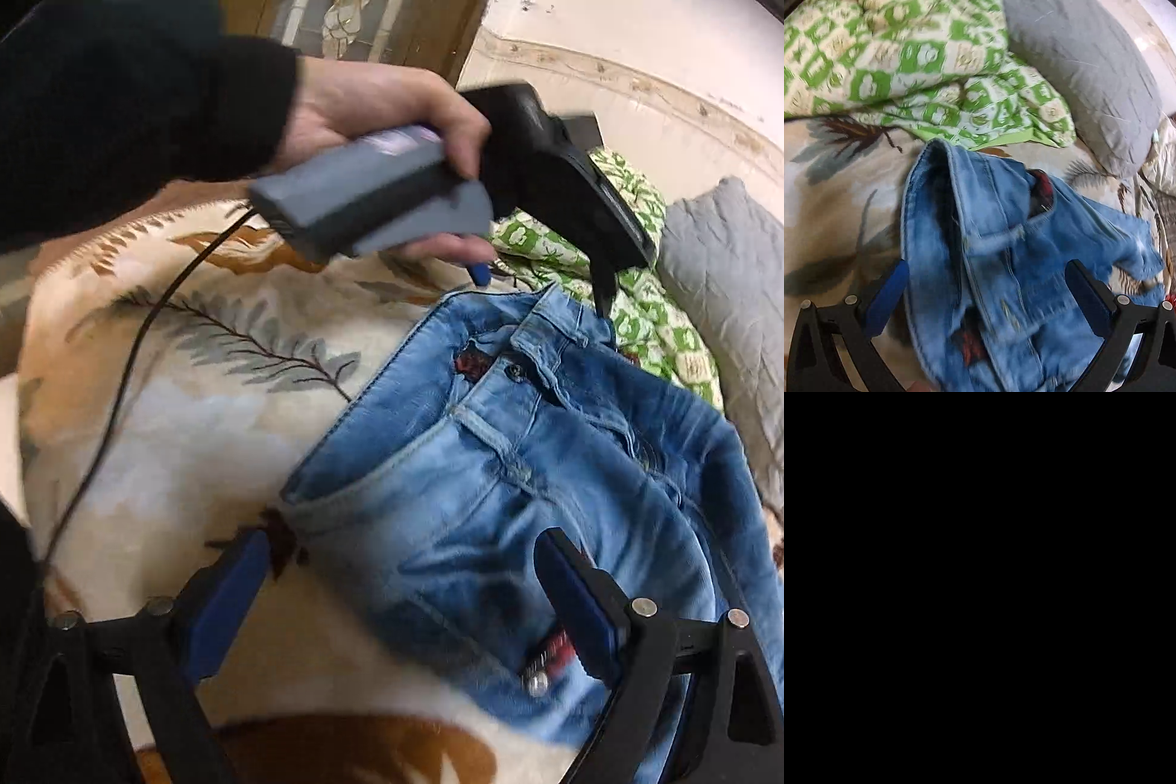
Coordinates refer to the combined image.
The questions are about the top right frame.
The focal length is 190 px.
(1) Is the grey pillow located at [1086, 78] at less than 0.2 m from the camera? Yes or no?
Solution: no
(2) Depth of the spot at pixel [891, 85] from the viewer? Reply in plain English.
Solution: Measured from the camera, the spot at pixel [891, 85] is 137 mm away.
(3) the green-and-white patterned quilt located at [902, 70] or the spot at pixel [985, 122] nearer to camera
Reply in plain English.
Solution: Of the spot at pixel [985, 122] and the green-and-white patterned quilt located at [902, 70], the one nearer the lens is the green-and-white patterned quilt located at [902, 70].
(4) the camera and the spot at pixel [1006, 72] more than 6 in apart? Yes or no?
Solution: yes
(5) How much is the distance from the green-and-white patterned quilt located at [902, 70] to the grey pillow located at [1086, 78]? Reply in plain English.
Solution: The green-and-white patterned quilt located at [902, 70] and the grey pillow located at [1086, 78] are 298 mm apart.
